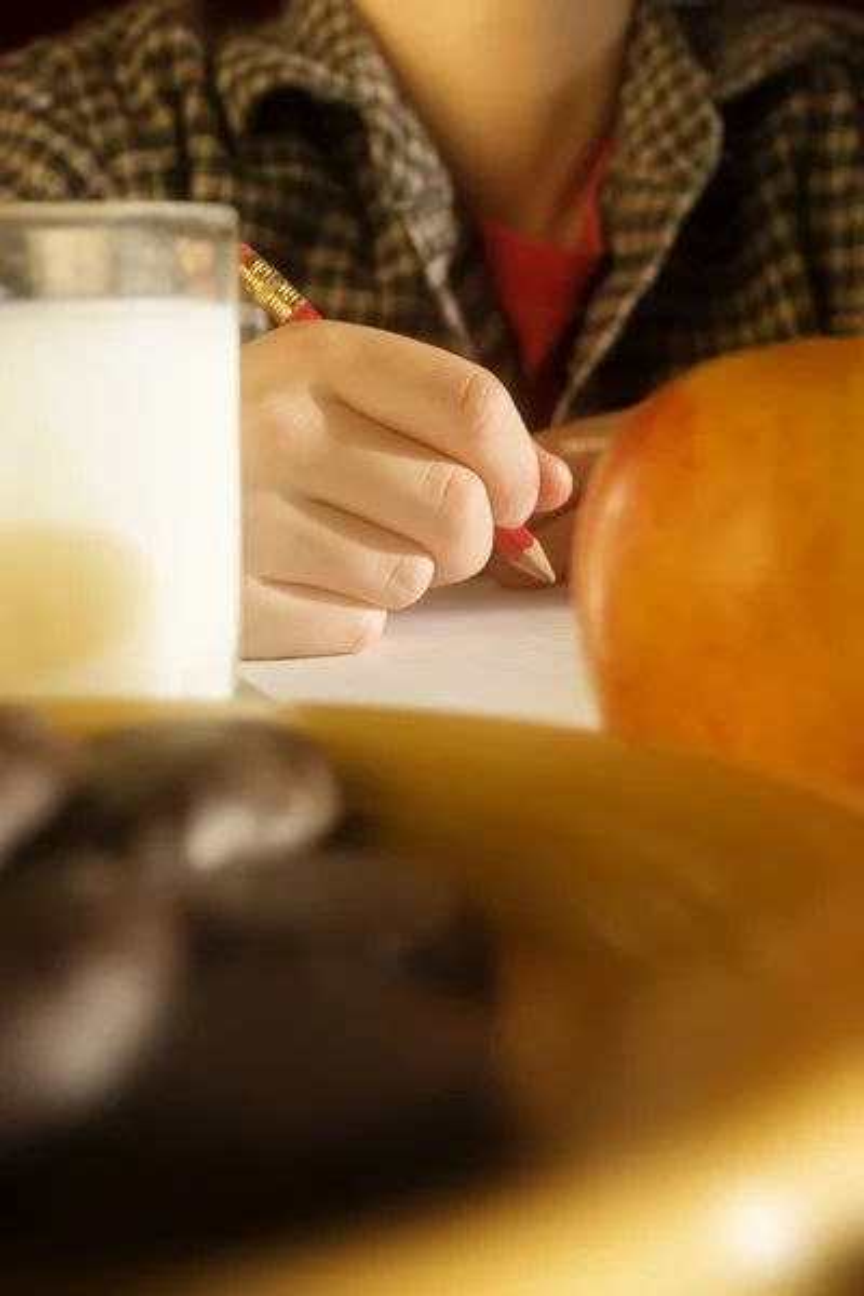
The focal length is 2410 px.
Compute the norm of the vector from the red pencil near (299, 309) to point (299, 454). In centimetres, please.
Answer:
Around 5 centimetres.
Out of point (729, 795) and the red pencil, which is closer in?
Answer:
Point (729, 795).
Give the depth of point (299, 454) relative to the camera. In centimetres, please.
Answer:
Around 62 centimetres.
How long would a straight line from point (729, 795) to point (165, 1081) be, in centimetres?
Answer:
Around 9 centimetres.
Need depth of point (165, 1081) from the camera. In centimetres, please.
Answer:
Around 29 centimetres.
